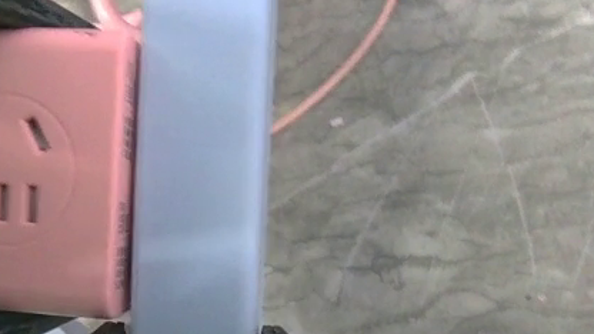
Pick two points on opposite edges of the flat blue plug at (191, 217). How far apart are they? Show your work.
Actual size: about 2.7 cm
Edge pixels: (134, 215), (266, 221)
Size in the image = sqrt((266 - 134)^2 + (221 - 215)^2) = 132 px
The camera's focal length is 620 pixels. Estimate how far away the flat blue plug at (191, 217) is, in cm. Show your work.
Distance = focal length * actual size / size in the image = 620 * 2.7 / 132 = 12.7 cm
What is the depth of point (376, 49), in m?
0.216
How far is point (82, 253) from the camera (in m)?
0.125
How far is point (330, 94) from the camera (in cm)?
22.0
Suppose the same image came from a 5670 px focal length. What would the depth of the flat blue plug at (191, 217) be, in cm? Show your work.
Distance = focal length * actual size / size in the image = 5670 * 2.7 / 132 = 116.0 cm
